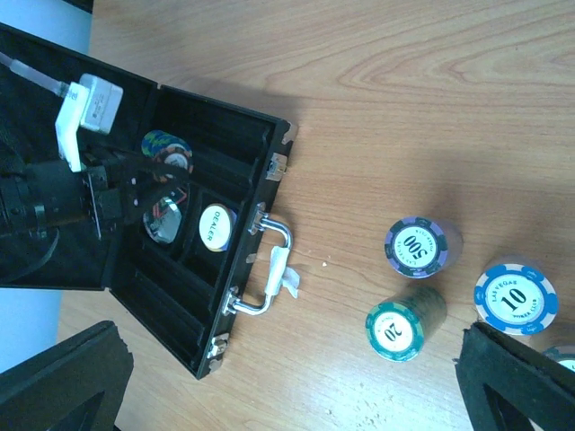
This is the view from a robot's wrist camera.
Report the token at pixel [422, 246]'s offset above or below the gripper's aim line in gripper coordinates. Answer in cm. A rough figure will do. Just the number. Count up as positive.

-4

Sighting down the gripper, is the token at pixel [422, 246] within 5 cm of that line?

No

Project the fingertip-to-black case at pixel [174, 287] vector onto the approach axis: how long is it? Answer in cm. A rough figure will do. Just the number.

29

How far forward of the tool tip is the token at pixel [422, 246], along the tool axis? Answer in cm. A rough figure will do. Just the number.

12

